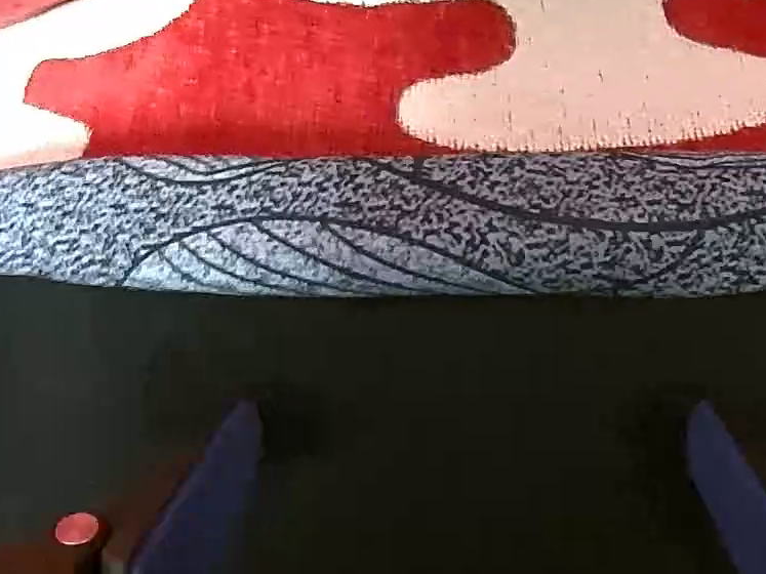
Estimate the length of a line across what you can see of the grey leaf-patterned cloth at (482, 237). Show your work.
Real span ≈ 2.7 cm
Opposite edges: (482, 154), (482, 294)
Span in pixels = 294 - 154 = 140 px
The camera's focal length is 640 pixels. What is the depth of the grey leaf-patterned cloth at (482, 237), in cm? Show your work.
Distance from the camera = focal length × real span / span in pixels = 640 × 2.7 / 140 = 12.3 cm
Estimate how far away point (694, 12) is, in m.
0.122
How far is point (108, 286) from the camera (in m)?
0.128
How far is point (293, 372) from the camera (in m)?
0.121
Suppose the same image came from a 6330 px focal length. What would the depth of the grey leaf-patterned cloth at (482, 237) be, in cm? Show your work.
Distance from the camera = focal length × real span / span in pixels = 6330 × 2.7 / 140 = 122.1 cm
